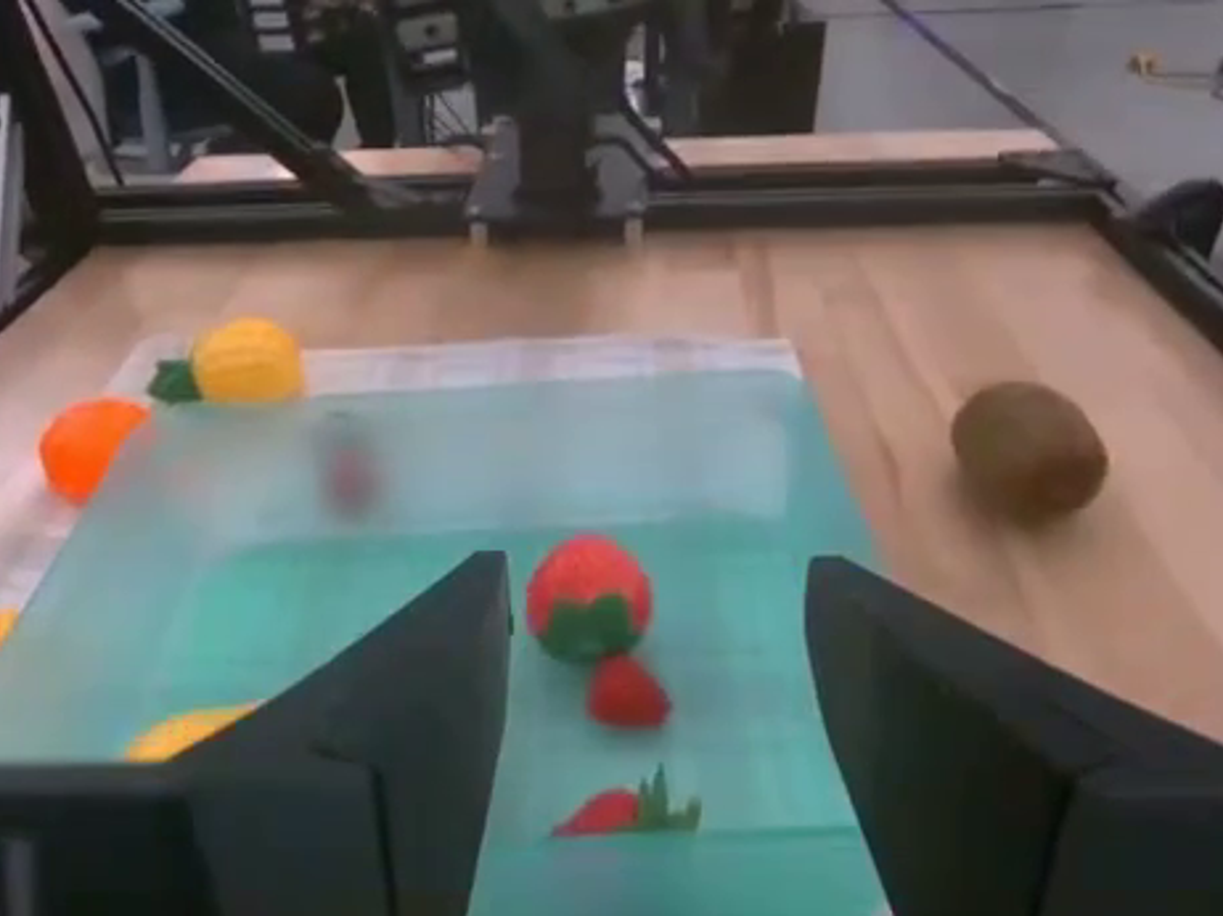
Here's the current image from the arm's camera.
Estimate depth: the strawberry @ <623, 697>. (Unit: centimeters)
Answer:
27.6 cm
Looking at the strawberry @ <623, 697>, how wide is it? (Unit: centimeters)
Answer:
2.4 cm
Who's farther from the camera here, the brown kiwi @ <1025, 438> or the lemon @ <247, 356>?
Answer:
the lemon
